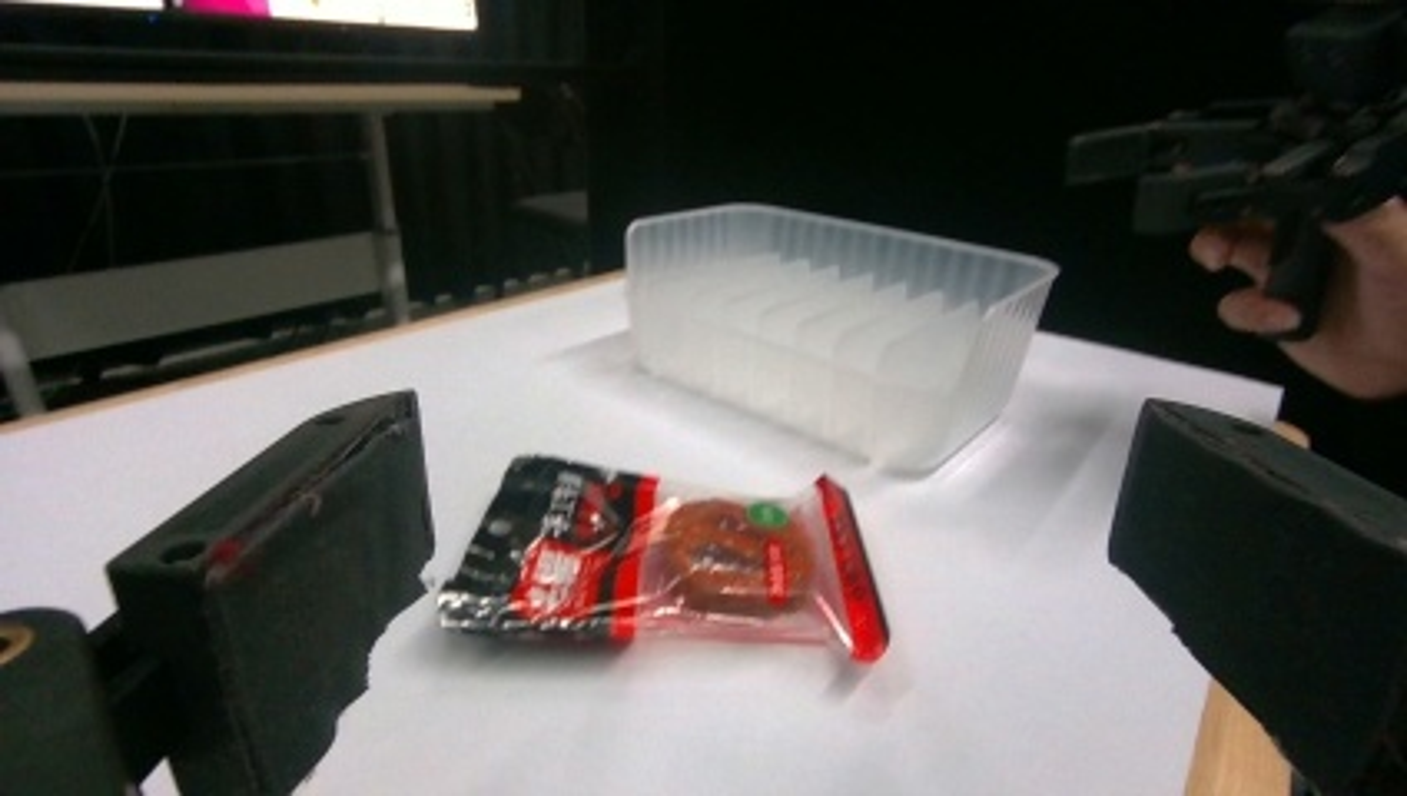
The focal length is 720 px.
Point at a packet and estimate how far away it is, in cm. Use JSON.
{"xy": [612, 555], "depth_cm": 27.4}
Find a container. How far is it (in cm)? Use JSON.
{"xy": [841, 323], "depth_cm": 39.5}
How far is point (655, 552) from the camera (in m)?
0.272
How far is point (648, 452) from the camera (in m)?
0.380
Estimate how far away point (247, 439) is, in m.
0.372
